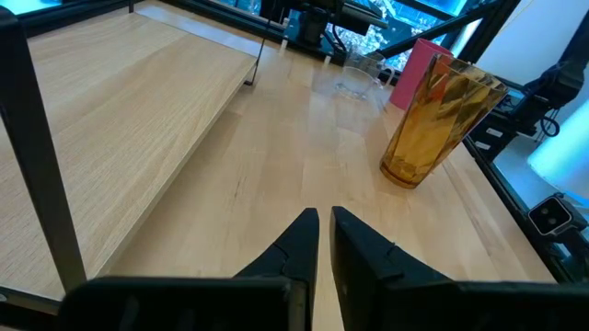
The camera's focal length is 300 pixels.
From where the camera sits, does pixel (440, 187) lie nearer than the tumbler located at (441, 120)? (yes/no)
no
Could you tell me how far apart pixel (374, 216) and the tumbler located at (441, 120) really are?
136 mm
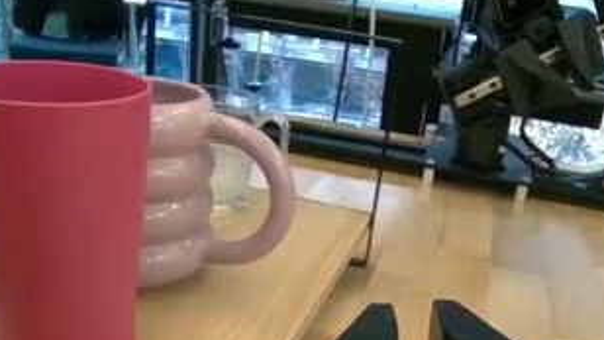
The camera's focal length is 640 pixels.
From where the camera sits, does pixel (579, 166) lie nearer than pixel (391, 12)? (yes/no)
yes
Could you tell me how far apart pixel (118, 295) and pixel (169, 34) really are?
2243 mm
